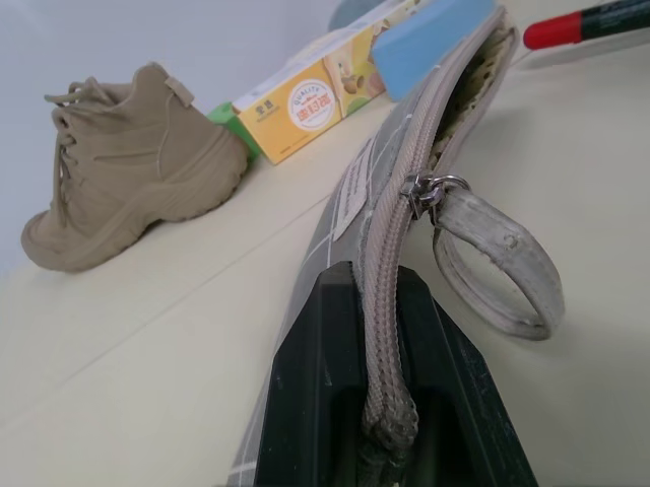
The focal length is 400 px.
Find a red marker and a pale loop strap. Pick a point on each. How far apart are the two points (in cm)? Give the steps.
Red marker: pixel (572, 32), depth ≈ 24.7 cm
Pale loop strap: pixel (186, 96), depth ≈ 36.1 cm
Difference in the image plane ≈ 27.9 cm
Depth difference = 36.1 - 24.7 = 11.4 cm
Distance = √(difference in the image plane² + depth difference²) = √(27.9² + 11.4²) = 30.1 cm
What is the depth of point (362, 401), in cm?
5.9
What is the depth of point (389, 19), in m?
0.372
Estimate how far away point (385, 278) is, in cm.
7.1
